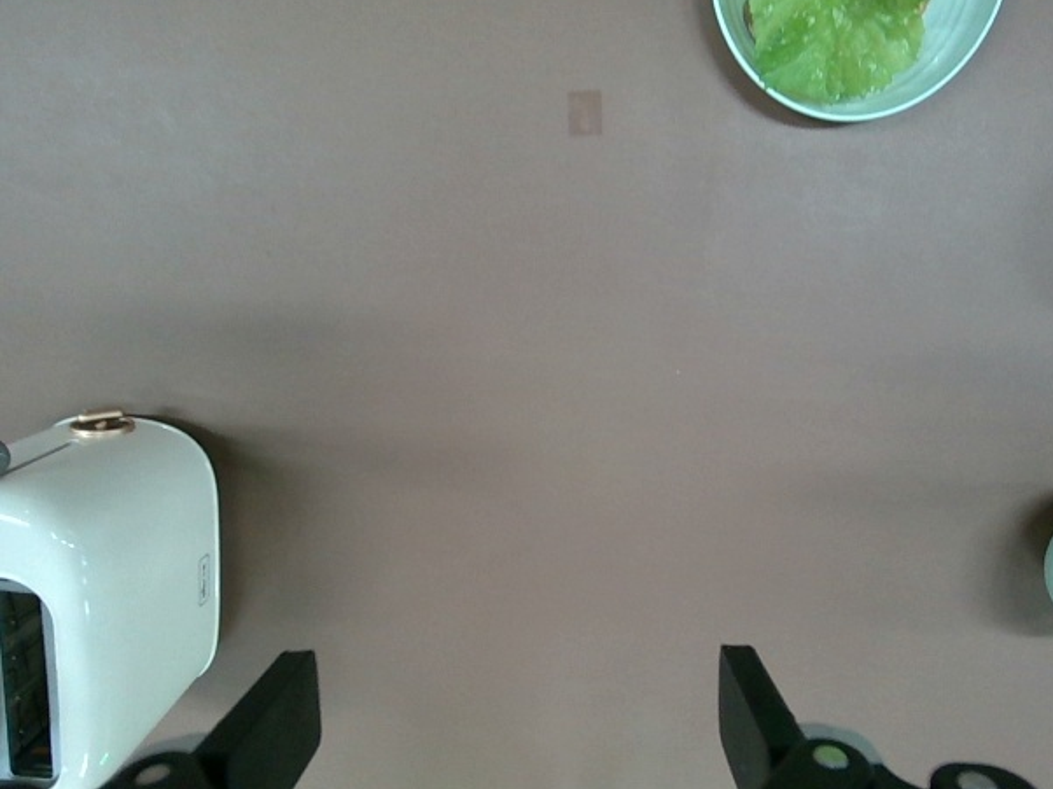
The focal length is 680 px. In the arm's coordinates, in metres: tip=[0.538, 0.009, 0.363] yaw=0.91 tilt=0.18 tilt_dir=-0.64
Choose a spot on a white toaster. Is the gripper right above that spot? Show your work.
White toaster: at (105, 599)
Going straight down, the gripper lands at: (549, 360)
Offset right in the picture: about -0.271 m
Offset up in the picture: about -0.114 m
Picture right, in the arm's axes = (cos(yaw), sin(yaw)) = (cos(0.91), sin(0.91)) = (0.614, 0.790)
Picture up, in the arm's axes = (-sin(yaw), cos(yaw)) = (-0.790, 0.614)
Move = offset right * picture right + offset up * picture up = -0.271 * (0.614, 0.790) + (-0.114) * (-0.790, 0.614) = (-0.076, -0.284) m
Goal = tip + move = (0.538, 0.009) + (-0.076, -0.284) = (0.462, -0.275) m
Distance to move = sqrt((-0.076)^2 + (-0.284)^2) = 0.294 m
Lined up (within 0.02 m)? 0.294 >= 0.02, so no
